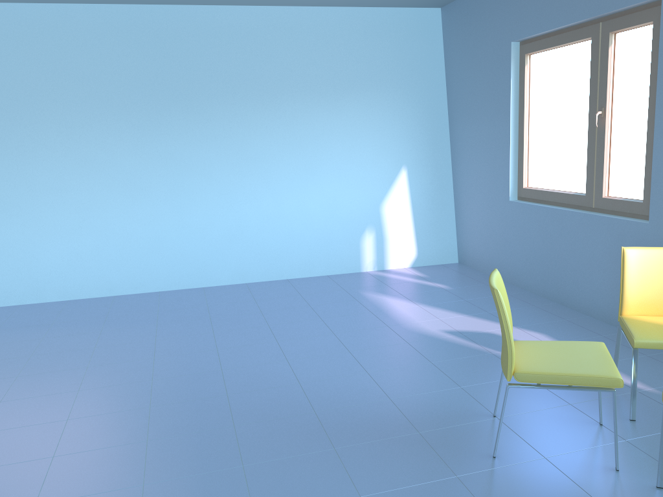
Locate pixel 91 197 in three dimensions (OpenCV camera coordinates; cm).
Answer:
(-207, -44, 495)

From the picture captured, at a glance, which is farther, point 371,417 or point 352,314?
point 352,314

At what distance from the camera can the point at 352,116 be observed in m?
5.46

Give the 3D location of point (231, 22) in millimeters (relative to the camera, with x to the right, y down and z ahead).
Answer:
(-895, -2020, 5139)

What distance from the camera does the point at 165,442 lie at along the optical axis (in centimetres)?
256

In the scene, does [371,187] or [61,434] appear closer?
[61,434]

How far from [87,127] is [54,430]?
2954 millimetres

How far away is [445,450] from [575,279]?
2201 mm

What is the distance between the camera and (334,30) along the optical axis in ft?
17.6

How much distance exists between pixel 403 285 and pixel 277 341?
1607 millimetres

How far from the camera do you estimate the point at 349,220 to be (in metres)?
5.49

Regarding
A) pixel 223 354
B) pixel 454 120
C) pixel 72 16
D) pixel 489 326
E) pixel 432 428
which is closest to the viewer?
pixel 432 428

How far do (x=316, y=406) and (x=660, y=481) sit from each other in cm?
147

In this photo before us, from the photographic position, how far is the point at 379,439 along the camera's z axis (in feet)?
8.18

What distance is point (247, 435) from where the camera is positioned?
2.58 metres

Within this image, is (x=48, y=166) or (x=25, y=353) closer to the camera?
(x=25, y=353)

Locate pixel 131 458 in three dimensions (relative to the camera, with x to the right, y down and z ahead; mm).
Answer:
(-851, 892, 2438)

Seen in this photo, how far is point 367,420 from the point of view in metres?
2.67

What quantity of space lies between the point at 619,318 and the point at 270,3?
12.9ft

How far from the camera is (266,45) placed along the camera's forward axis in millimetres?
5226

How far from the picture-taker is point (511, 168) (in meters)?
4.75

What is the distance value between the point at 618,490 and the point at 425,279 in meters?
3.17

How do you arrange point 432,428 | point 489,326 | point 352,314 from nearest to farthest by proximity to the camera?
point 432,428
point 489,326
point 352,314
